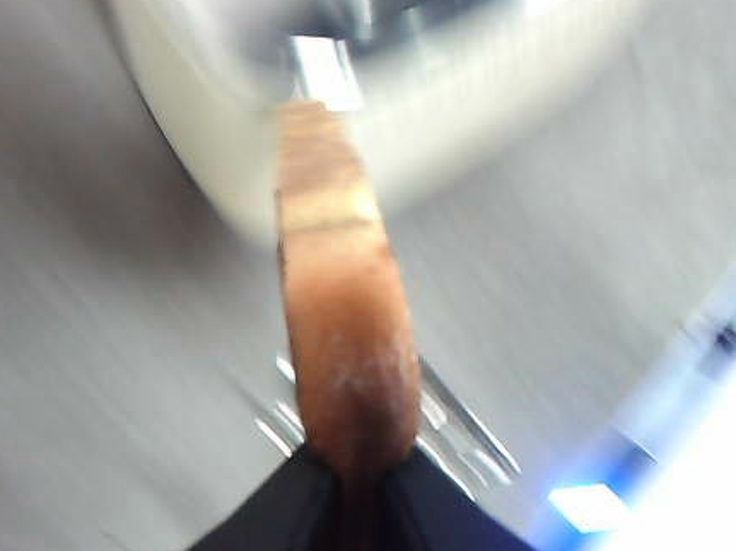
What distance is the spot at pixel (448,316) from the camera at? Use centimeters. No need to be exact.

approx. 42cm

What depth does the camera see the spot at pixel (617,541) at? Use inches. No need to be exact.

approx. 16in

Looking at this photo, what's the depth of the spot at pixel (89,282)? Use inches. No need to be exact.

approx. 16in

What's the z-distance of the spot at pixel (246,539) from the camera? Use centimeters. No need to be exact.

approx. 9cm

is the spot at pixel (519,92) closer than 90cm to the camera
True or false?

true

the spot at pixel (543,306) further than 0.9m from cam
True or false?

false

